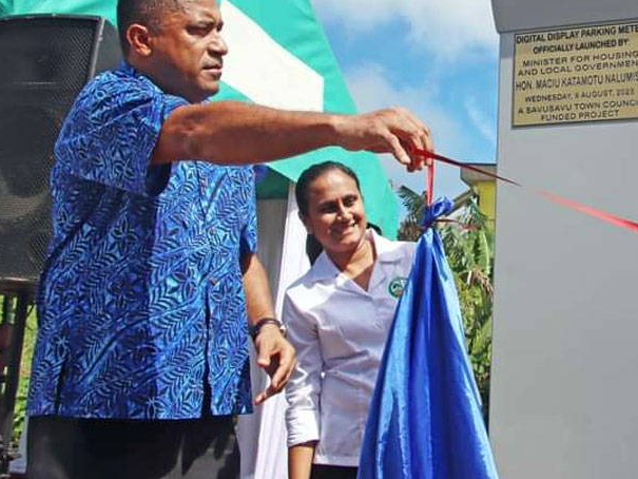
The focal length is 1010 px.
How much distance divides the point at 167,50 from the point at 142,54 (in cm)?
6

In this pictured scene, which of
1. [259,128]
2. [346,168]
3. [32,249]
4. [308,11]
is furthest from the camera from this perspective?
[308,11]

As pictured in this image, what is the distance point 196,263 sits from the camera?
2.37m

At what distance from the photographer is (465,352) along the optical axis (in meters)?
2.45

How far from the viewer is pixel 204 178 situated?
247cm

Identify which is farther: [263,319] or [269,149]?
[263,319]

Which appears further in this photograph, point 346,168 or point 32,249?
point 32,249

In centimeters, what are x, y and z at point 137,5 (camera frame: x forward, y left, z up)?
(253, 44, 57)

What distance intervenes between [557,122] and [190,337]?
233cm

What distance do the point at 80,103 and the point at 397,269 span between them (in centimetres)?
148

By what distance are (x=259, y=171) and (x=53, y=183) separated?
394 centimetres

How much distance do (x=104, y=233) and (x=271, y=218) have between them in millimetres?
5755

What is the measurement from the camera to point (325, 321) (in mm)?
3456

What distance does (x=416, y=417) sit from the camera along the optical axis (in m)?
2.35

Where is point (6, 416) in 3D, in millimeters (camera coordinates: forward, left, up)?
(4628, 1343, -764)

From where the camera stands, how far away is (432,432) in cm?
236

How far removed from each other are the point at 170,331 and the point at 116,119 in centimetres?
48

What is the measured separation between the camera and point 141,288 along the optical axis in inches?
90.6

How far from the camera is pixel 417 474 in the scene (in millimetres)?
2309

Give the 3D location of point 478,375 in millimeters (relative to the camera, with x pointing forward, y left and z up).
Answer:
(6967, -1101, -939)

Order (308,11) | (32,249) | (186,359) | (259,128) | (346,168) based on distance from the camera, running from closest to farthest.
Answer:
1. (259,128)
2. (186,359)
3. (346,168)
4. (32,249)
5. (308,11)

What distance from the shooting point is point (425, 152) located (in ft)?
6.18

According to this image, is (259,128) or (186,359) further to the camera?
(186,359)
